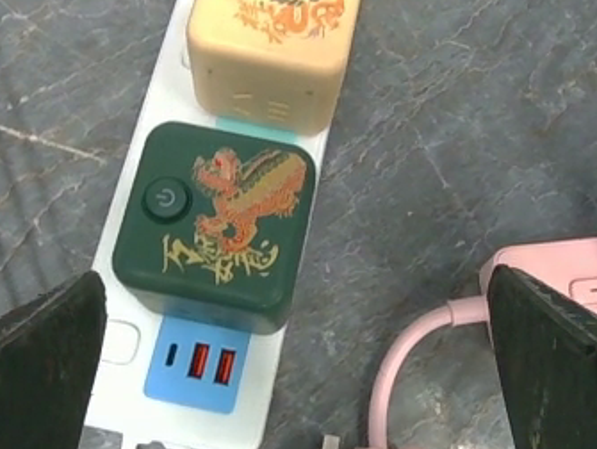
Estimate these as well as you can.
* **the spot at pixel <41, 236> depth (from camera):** 0.303 meters
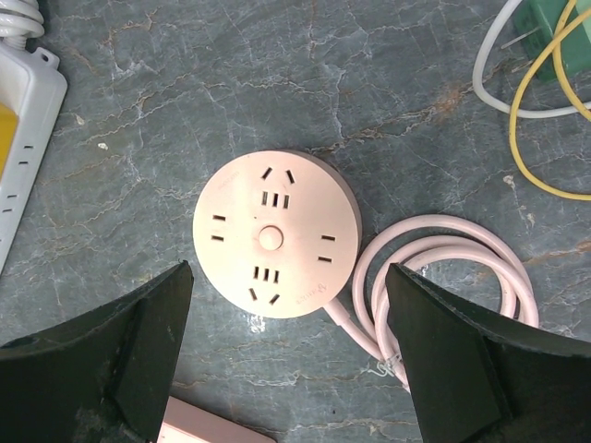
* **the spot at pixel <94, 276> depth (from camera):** 0.282 meters
